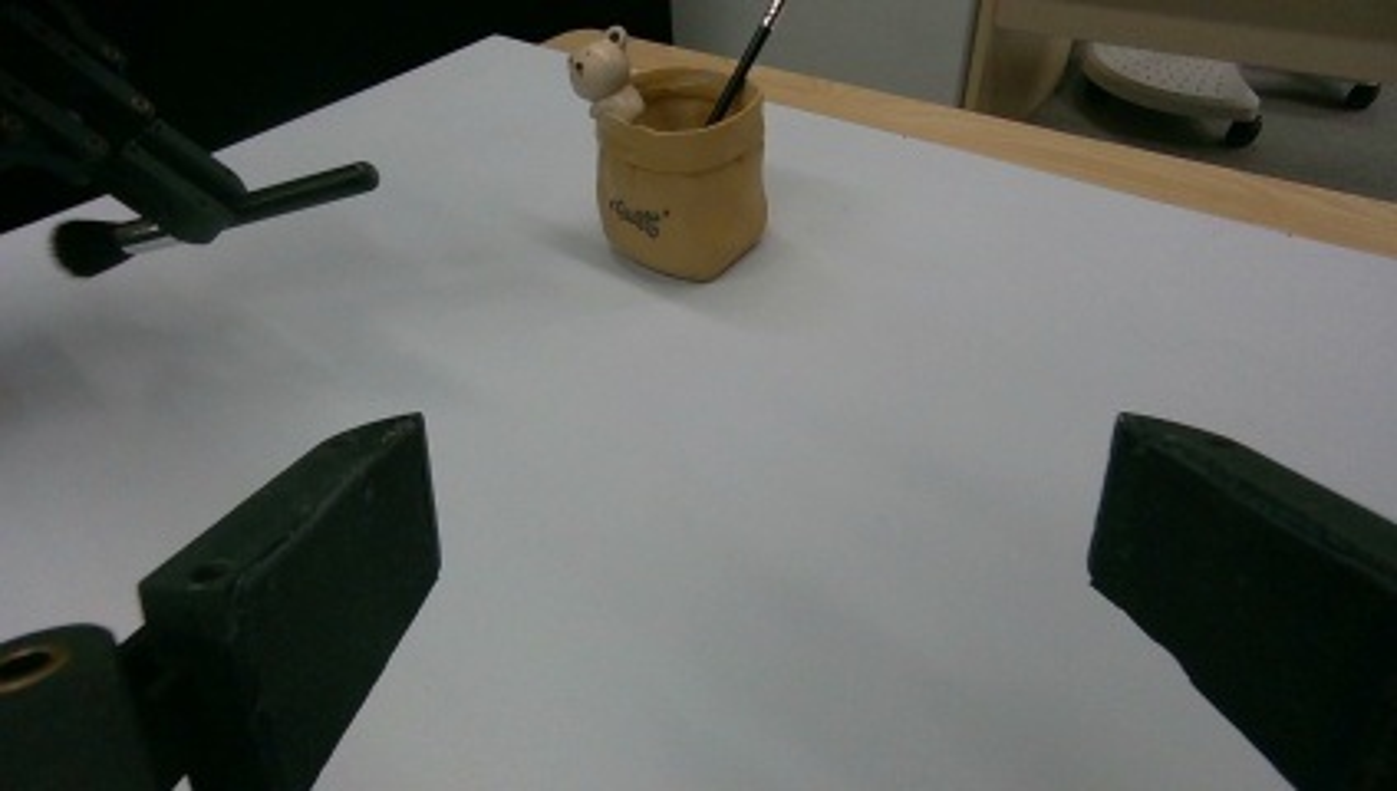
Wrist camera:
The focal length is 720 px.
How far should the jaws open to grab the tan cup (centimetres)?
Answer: approx. 7.6 centimeters
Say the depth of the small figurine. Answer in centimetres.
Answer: approx. 30.2 centimeters
